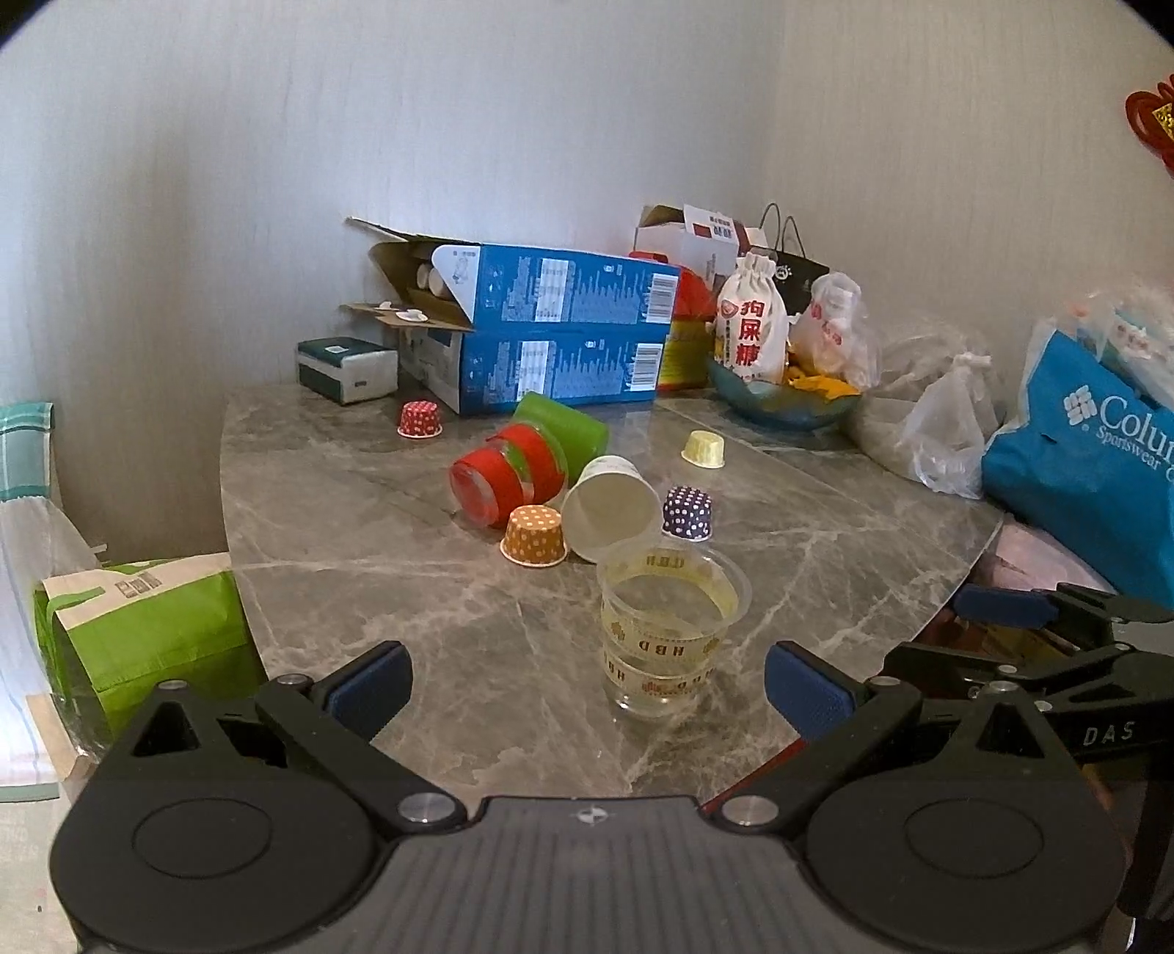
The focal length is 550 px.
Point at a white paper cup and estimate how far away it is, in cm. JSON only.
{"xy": [613, 505], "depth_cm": 38.5}
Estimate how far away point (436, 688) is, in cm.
27.7
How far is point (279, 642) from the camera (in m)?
0.284
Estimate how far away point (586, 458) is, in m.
0.489
